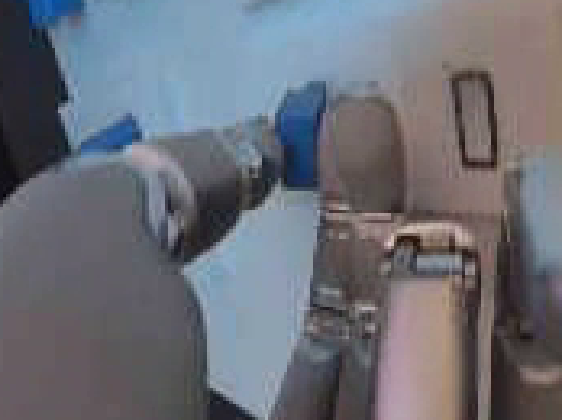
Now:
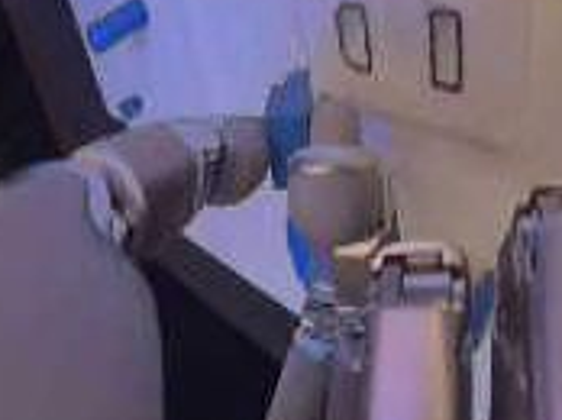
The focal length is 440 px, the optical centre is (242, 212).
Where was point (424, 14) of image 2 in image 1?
[447, 82]
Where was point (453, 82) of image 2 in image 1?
[487, 156]
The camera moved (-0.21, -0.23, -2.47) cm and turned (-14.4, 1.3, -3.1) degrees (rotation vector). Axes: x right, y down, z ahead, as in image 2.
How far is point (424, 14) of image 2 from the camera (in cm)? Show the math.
In image 1: (447, 82)
Lens distortion: too large to triangulate
Depth by eye: about 13.0 cm
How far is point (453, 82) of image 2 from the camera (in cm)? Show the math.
In image 1: (487, 156)
Lens distortion: too large to triangulate
Depth by eye: about 13.3 cm
